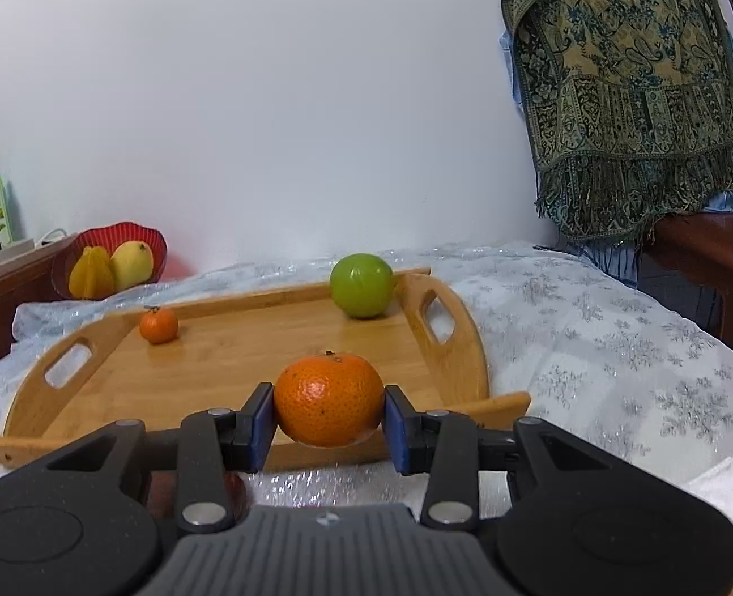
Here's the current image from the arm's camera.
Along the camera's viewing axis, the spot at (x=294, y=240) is 78.7cm out.
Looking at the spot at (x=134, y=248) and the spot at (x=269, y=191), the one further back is the spot at (x=269, y=191).
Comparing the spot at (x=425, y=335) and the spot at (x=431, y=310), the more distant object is the spot at (x=431, y=310).
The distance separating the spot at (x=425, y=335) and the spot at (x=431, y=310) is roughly 6.5cm.
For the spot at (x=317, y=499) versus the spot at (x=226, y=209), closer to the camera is the spot at (x=317, y=499).
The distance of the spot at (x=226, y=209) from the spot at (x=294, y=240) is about 14.4cm.
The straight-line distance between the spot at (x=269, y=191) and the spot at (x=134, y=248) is 27.5cm.
